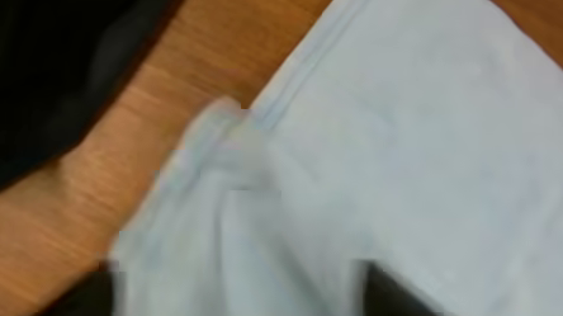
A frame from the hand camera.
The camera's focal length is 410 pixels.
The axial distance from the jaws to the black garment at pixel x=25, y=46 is 0.09 m.
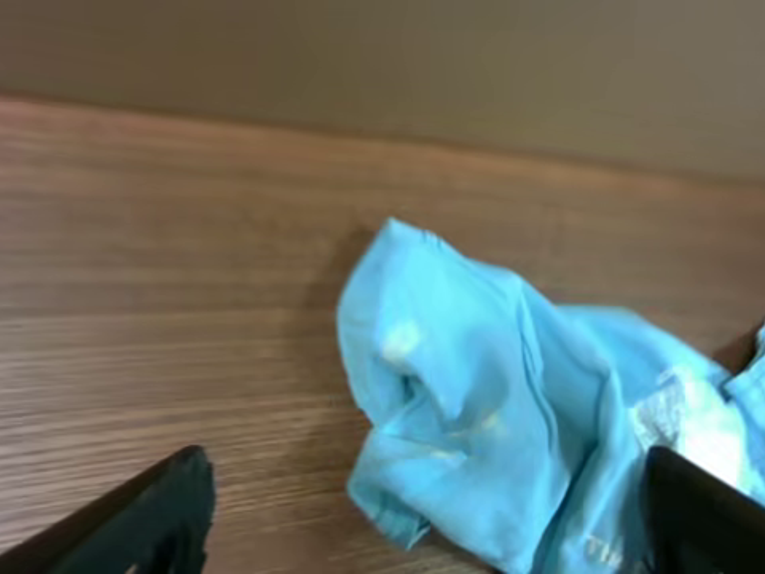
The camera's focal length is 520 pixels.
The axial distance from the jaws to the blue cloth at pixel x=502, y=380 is 0.12 m.
